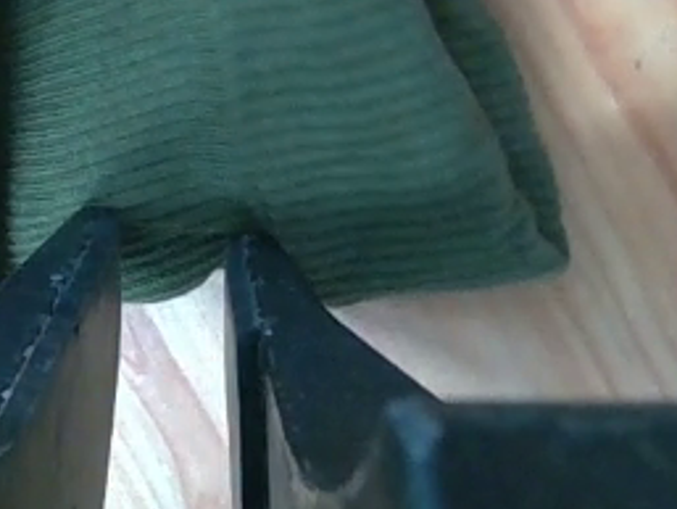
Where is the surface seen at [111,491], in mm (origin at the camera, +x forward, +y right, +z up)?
(196, -39, -40)

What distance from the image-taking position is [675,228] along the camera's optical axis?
125 mm

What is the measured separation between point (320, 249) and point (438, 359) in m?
0.024

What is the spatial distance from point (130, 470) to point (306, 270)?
0.069m

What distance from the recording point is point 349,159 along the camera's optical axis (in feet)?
0.413

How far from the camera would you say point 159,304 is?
167 millimetres

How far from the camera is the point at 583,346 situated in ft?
0.451

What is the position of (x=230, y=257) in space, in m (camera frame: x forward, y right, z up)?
(0.134, -0.013, 0.000)

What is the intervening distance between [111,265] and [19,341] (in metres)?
0.042

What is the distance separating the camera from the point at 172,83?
13.1cm

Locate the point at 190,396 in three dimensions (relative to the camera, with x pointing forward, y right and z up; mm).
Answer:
(174, -23, -21)

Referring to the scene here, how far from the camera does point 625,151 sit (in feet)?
0.402

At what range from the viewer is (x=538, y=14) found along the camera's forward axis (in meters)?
0.119

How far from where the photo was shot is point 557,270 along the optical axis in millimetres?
130

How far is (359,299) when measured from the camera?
139 mm

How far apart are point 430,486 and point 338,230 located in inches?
3.85

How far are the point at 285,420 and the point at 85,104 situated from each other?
6.9 cm

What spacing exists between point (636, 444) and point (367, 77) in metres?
0.088
